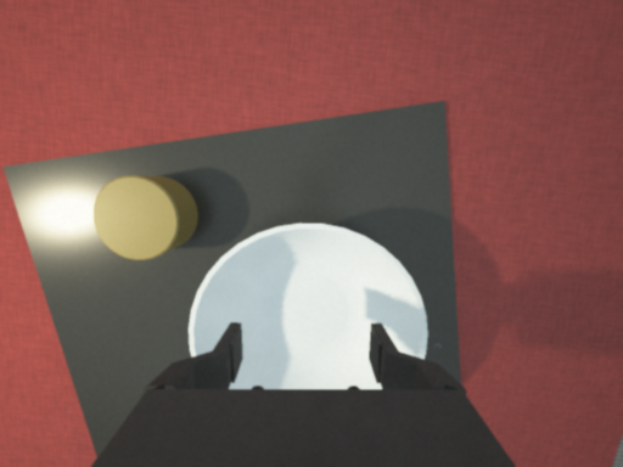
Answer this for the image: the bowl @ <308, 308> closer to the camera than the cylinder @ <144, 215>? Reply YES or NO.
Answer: NO
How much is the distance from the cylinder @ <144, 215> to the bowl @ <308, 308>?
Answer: 5.2 in
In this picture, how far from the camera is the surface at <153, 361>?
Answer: 9.4 in
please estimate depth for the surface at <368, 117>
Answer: 8.1 in
